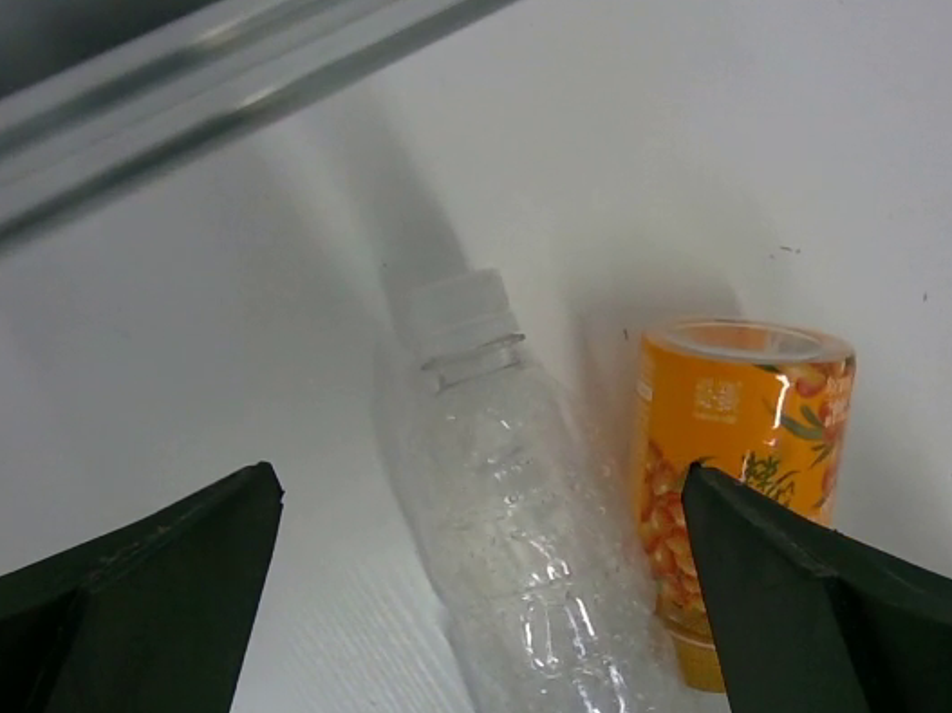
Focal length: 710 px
### After turning the picture upside down, would the metal rail at x=215, y=76 end up nearer the bottom edge than the orange bottle at x=743, y=419?
a: no
b: yes
b

### In the camera image, if the gripper moves a little to the right, is it moving away from or toward the metal rail at x=215, y=76?
a: away from
b: toward
a

### In the camera image, which side of the orange bottle at x=743, y=419, left or right, is the one nearer the gripper?
a: right
b: left
b

### If the camera image were flipped horizontally, on which side of the metal rail at x=215, y=76 would the orange bottle at x=743, y=419 appear, left or right?
a: right
b: left
b

